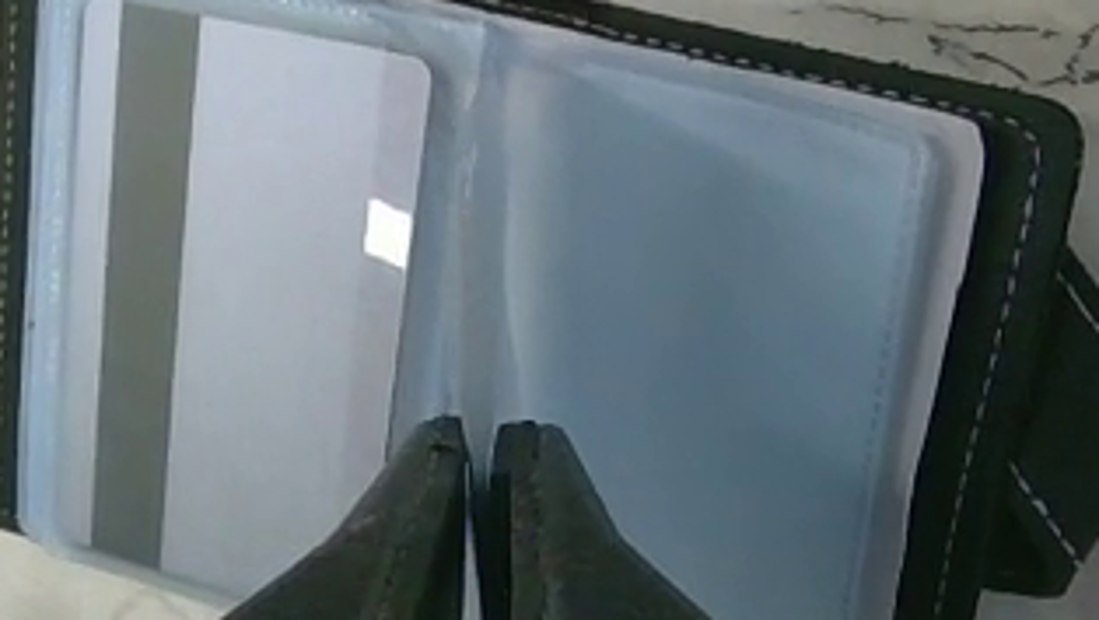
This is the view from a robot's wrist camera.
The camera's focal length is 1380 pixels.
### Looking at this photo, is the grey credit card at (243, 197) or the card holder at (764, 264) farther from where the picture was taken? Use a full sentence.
Of the pair the grey credit card at (243, 197) and the card holder at (764, 264), the one farther out is the grey credit card.

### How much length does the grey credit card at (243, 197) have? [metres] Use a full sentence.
The actual length of the grey credit card at (243, 197) is close to 0.085 m.

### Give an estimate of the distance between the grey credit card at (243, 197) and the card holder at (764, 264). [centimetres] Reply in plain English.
Straight-line distance, the grey credit card at (243, 197) to the card holder at (764, 264): 7.6 cm.

